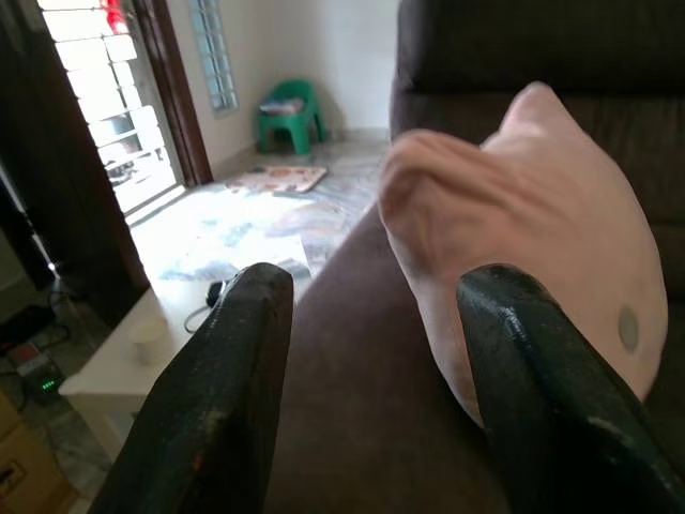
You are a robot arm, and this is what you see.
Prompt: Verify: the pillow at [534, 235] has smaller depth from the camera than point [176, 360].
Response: No.

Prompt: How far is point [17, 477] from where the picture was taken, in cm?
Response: Approx. 85.5cm.

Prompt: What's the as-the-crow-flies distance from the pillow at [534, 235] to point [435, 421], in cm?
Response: Approx. 18.1cm.

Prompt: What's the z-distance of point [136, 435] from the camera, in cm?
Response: Approx. 6.0cm.

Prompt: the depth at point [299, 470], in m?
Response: Approx. 0.335m.

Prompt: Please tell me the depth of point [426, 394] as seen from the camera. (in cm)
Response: Approx. 40.0cm.

